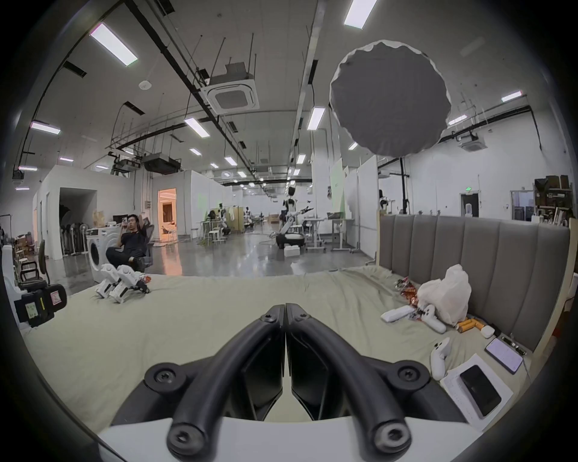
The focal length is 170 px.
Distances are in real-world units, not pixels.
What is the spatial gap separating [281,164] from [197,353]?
25.903 ft

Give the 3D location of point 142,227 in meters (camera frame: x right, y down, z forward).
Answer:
(-2.083, -0.053, 1.843)

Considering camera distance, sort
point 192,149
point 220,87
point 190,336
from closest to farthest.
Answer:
point 190,336
point 220,87
point 192,149

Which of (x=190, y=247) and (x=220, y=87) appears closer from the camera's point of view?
(x=220, y=87)

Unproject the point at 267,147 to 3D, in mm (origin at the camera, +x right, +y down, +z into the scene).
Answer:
(-1002, -3899, 7266)

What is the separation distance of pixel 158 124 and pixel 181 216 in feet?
11.980

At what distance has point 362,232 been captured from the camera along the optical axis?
323.8 centimetres

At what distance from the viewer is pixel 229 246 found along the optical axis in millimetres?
4906

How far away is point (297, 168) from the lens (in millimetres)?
7153

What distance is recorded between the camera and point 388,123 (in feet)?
2.824

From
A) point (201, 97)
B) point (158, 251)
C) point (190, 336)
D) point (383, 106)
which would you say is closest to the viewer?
point (190, 336)

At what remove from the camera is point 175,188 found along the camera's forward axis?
594.7 centimetres

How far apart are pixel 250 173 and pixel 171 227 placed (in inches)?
162.22

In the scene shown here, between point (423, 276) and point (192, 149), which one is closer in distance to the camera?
point (423, 276)

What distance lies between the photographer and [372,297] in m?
0.656

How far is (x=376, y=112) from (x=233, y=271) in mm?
2800

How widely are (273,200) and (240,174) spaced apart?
1994mm

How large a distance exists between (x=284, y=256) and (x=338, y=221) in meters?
1.624

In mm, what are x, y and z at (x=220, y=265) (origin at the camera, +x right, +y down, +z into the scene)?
(-1324, 654, 3065)

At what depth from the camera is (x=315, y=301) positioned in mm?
689

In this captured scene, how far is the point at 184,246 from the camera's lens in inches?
193.74

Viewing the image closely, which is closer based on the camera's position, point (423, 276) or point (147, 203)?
point (423, 276)

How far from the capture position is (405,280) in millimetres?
707
